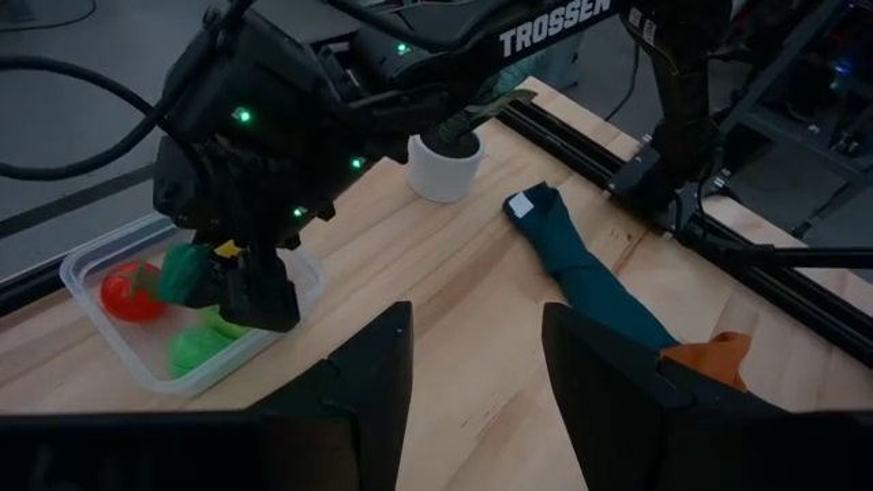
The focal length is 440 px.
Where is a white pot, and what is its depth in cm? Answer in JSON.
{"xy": [441, 176], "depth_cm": 57.7}
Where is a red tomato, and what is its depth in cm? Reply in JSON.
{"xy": [128, 285], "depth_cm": 39.0}
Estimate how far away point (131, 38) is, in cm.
215.7
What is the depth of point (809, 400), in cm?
53.4
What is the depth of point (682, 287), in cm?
61.1
